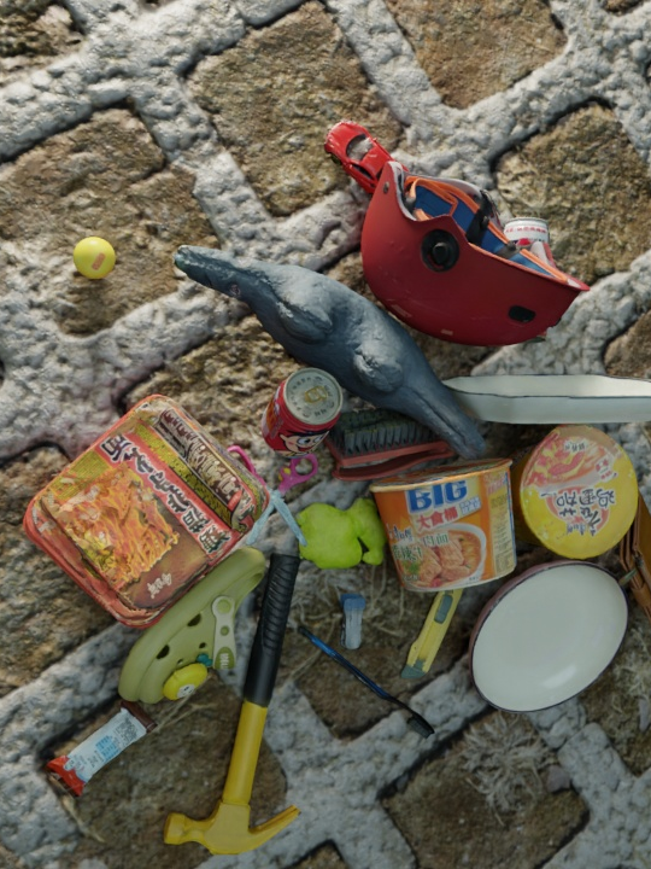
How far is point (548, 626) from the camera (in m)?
1.169
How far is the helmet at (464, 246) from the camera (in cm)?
113.1
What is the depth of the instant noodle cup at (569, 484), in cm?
119.7
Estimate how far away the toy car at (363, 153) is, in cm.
119.4
